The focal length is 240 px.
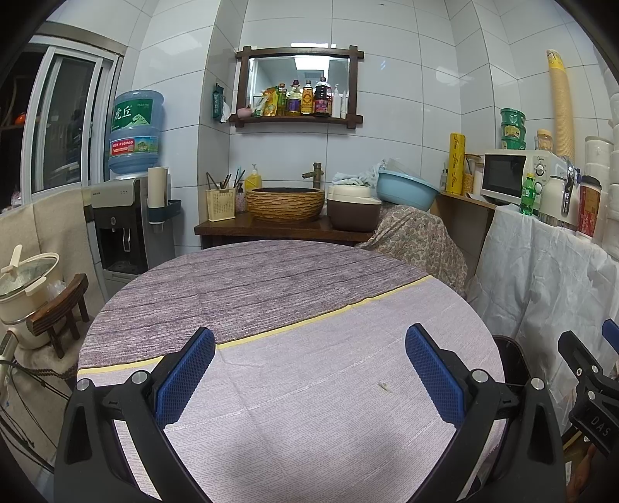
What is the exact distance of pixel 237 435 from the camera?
0.607ft

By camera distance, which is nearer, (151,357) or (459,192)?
(151,357)

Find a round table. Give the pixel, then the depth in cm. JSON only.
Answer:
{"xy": [294, 406], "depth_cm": 23.0}

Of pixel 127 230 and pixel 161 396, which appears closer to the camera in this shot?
pixel 161 396

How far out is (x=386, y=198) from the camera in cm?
107.5

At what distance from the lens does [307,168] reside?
132.5cm

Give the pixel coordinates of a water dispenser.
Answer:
(123, 217)

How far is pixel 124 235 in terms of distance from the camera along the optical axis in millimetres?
790

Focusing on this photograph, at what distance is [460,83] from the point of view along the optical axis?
102.6cm

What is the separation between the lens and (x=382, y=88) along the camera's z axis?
3.681 ft

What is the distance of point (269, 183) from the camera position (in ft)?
4.455

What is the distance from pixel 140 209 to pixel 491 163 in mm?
1593

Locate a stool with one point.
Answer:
(59,304)

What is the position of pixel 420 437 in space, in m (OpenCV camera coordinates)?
(0.119, 0.192, 0.183)

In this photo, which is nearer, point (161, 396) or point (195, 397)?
point (161, 396)

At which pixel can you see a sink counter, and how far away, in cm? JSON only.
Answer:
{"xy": [286, 228], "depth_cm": 97.5}

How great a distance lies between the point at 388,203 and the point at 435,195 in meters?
0.241

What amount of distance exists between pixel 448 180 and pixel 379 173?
483 millimetres

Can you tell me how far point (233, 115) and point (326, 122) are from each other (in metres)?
0.553

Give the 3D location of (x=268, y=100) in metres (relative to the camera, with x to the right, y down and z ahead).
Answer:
(-0.234, -0.892, 1.105)

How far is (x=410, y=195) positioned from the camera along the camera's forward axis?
98.9 centimetres
